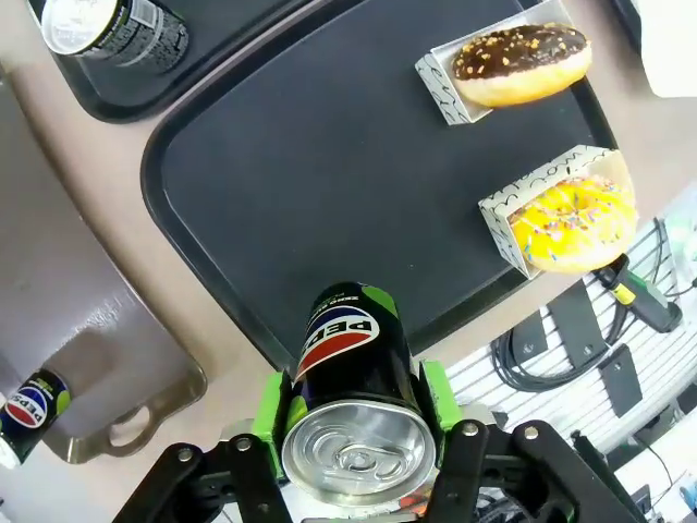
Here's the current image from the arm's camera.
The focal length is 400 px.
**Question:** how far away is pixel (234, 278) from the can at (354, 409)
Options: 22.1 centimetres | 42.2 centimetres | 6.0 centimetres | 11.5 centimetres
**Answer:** 22.1 centimetres

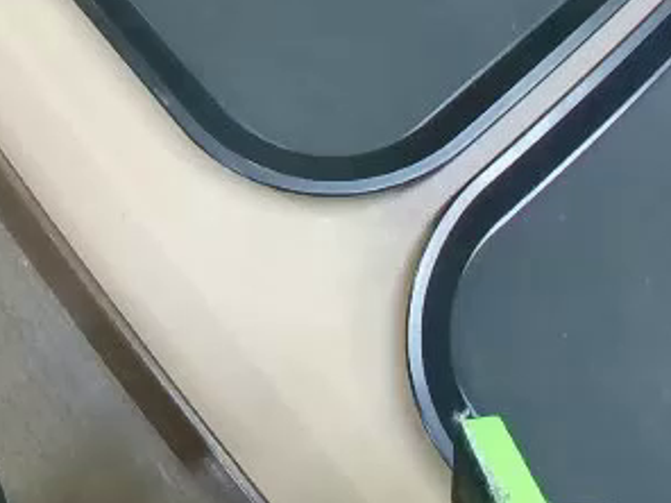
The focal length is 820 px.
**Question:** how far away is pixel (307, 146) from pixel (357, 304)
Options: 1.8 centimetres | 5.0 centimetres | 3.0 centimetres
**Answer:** 5.0 centimetres

